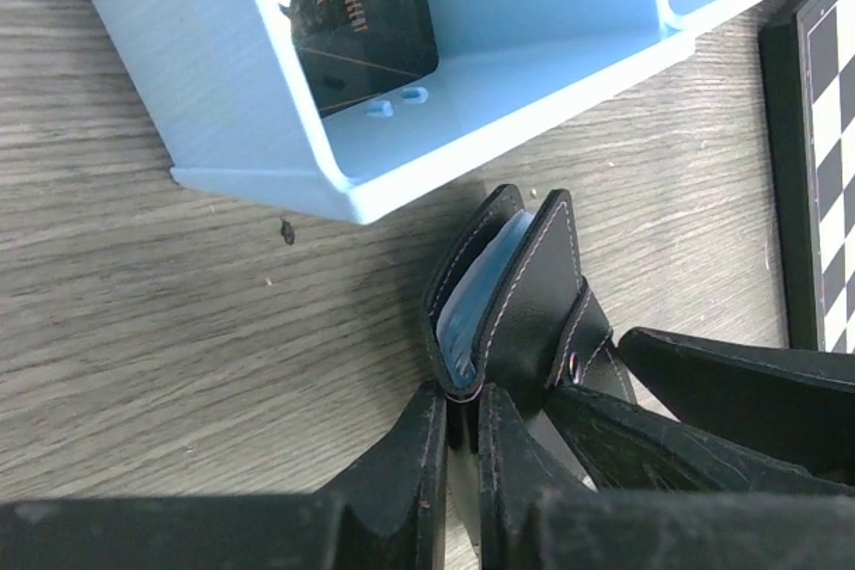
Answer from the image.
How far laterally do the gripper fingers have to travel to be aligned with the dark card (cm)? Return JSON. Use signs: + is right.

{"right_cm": -1.9}

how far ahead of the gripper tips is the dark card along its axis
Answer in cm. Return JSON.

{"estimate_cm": 4.6}

